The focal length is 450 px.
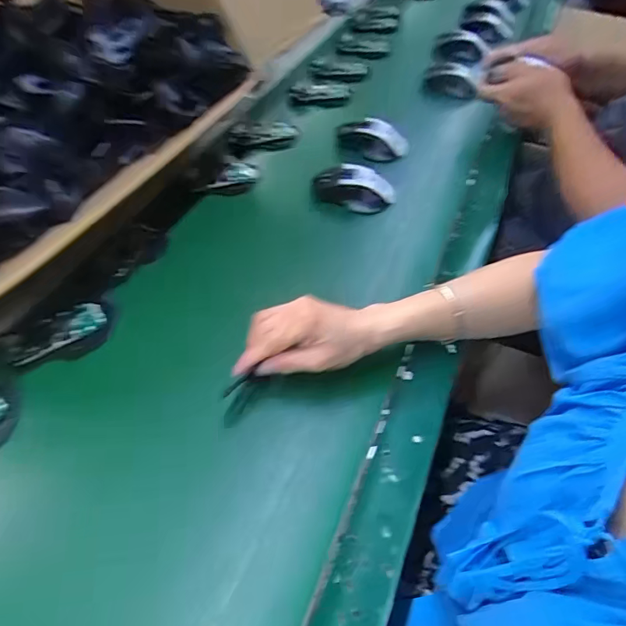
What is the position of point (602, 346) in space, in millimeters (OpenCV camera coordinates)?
(190, 22, 296)

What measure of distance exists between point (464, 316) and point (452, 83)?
61.2cm

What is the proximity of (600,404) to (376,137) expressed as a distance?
560 millimetres

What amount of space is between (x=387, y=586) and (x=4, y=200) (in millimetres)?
493

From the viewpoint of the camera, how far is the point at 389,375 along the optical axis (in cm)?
47.6

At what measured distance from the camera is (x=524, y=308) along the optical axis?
1.389 feet

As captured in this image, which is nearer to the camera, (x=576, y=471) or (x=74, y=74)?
(x=576, y=471)

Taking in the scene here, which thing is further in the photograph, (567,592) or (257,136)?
(257,136)

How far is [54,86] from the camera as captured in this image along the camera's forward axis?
21.01 inches

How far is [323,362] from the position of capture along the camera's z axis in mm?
405

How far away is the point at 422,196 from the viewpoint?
66.1 cm

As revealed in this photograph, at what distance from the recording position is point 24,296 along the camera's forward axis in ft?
1.583

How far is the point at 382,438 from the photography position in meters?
0.413

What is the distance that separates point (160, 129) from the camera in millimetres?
567

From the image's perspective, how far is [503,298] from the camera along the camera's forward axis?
0.431 metres

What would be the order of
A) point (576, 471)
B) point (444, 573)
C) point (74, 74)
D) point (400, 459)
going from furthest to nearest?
point (74, 74), point (444, 573), point (400, 459), point (576, 471)

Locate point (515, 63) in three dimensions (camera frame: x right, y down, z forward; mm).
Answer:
(324, -399, 721)

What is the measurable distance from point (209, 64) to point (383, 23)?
0.765m

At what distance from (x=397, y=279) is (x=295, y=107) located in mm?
388

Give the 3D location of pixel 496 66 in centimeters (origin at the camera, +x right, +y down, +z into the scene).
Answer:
(29.7, -40.0, 73.0)

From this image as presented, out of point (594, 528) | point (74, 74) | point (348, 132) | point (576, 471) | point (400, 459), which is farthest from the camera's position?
point (348, 132)

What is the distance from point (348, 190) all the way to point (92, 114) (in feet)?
1.067

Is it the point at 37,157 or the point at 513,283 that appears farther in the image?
the point at 37,157
